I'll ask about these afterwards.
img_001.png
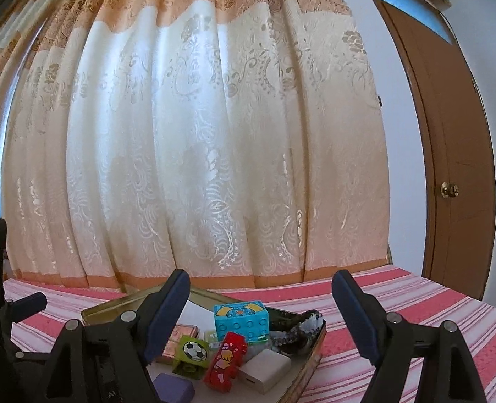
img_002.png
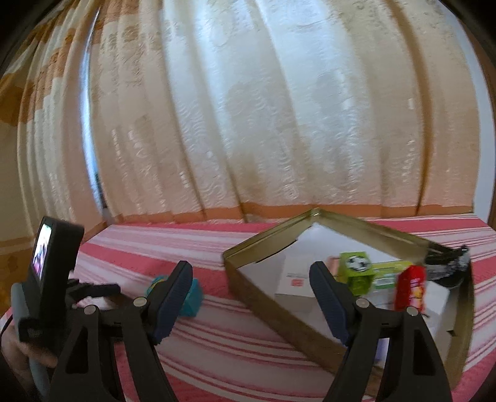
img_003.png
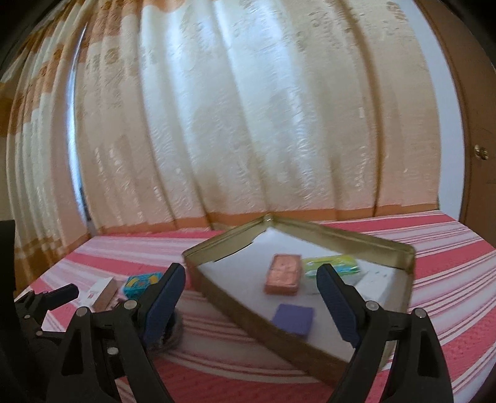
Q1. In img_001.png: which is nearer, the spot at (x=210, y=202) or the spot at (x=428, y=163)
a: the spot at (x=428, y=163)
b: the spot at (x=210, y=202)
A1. b

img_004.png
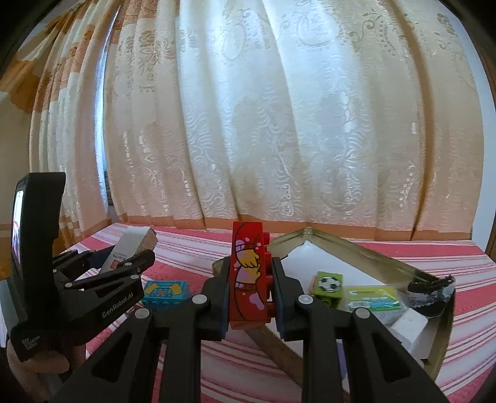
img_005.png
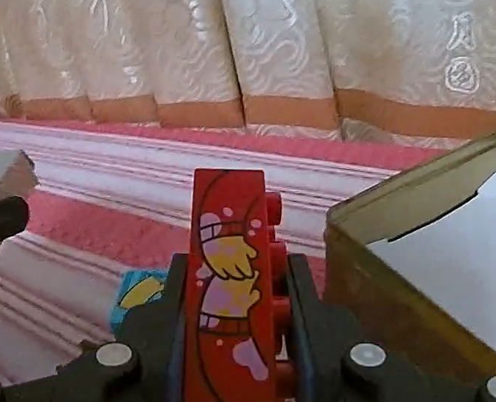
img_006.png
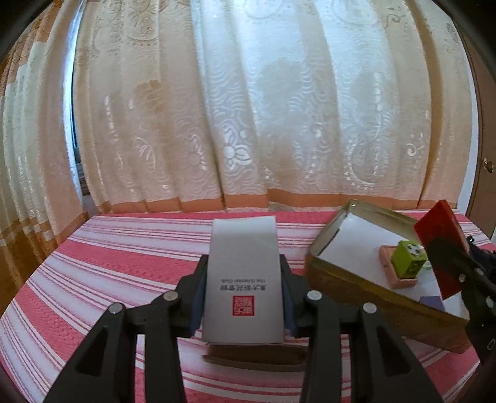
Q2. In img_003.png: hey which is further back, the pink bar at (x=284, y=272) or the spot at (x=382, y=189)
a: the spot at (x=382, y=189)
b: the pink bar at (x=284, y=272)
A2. a

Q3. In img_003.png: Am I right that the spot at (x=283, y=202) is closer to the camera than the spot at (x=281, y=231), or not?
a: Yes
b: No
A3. b

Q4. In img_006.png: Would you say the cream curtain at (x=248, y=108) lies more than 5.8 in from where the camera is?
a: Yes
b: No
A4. a

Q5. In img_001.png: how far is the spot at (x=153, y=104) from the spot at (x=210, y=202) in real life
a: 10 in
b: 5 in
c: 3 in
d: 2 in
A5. a

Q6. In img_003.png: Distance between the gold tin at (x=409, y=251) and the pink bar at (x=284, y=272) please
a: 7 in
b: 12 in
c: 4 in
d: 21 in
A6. a

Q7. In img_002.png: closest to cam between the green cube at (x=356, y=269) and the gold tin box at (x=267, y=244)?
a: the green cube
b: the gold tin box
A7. a

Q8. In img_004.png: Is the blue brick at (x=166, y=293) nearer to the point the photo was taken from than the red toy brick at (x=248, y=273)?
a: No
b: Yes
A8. a

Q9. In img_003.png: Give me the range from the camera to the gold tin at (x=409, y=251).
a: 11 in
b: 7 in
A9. b

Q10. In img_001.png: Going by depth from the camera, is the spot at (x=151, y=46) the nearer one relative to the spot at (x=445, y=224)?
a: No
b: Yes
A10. b

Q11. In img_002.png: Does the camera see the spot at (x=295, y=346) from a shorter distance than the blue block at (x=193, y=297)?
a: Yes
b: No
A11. a

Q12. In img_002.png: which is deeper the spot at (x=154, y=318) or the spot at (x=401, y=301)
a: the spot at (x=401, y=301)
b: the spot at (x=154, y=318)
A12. a

